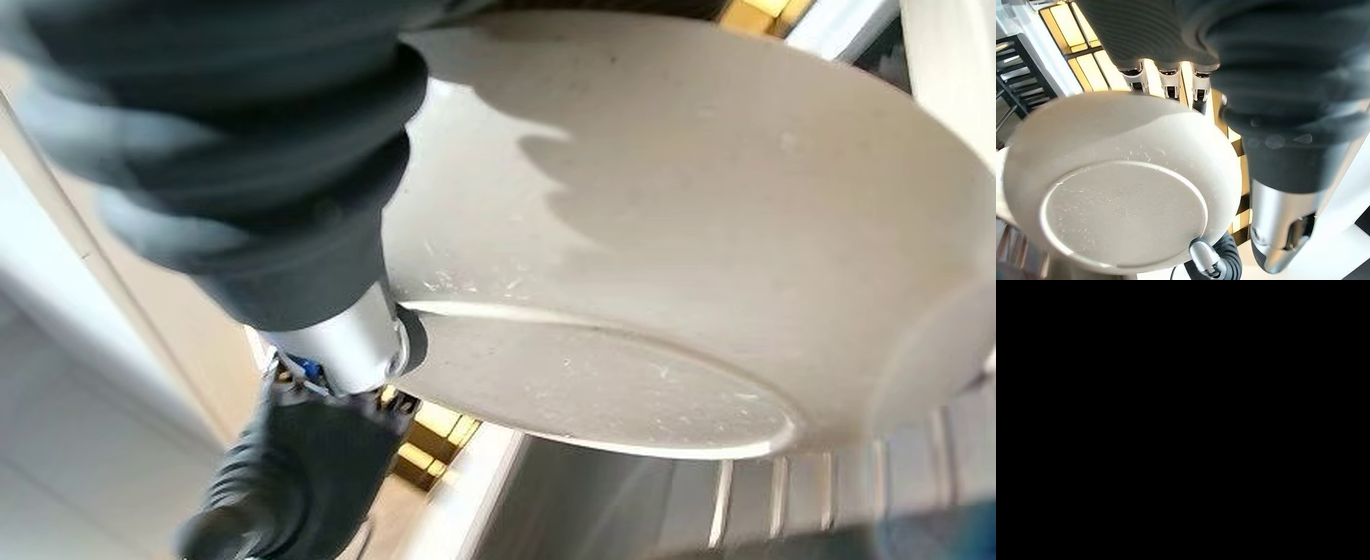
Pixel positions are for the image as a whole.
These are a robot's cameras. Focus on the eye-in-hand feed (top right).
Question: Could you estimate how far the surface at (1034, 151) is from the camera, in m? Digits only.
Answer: 0.104

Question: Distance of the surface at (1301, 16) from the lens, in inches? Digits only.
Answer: 1.6

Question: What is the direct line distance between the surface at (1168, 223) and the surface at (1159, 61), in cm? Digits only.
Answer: 11.4

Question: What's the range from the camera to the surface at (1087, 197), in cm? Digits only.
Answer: 12.2

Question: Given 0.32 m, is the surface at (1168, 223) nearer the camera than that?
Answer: yes

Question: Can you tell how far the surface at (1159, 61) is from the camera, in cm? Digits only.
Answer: 8.0

